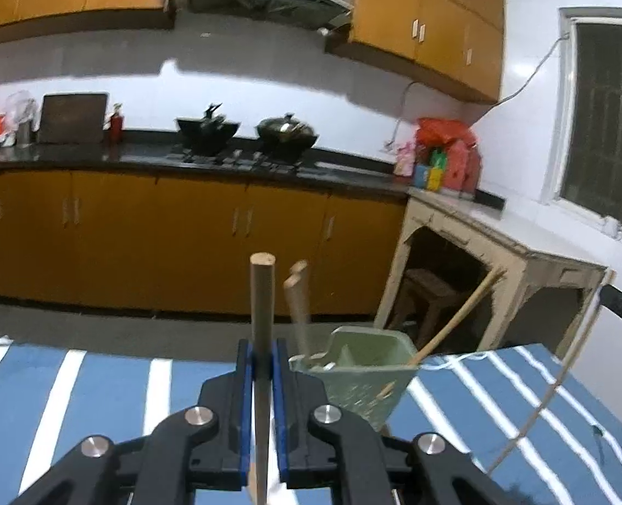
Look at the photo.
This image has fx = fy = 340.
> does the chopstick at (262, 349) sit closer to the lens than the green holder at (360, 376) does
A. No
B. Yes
B
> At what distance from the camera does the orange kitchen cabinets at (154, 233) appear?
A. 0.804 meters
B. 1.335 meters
B
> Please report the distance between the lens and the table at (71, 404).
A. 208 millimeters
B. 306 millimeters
B
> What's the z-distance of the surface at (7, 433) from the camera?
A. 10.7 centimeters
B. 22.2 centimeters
B
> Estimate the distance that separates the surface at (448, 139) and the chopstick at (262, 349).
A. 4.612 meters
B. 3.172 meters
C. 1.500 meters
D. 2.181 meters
D
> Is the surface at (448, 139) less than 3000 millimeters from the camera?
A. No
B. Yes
B
